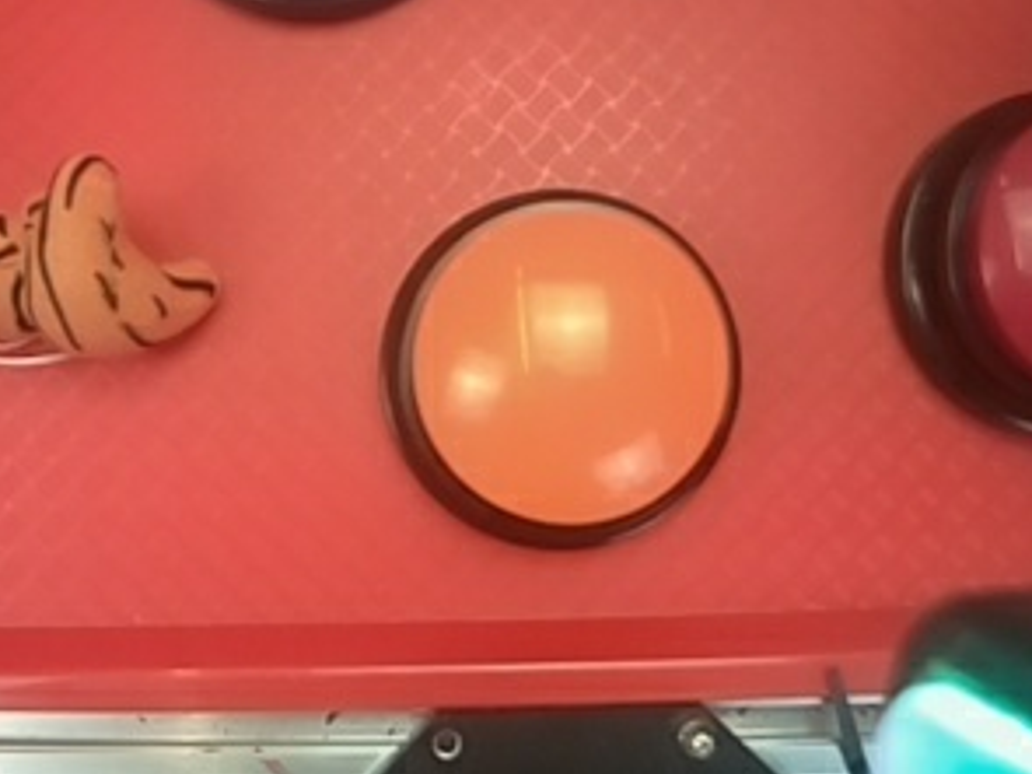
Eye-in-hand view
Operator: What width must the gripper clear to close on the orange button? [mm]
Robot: 82 millimeters
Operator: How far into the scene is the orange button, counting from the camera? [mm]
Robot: 258 millimeters
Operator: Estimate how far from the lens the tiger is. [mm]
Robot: 249 millimeters
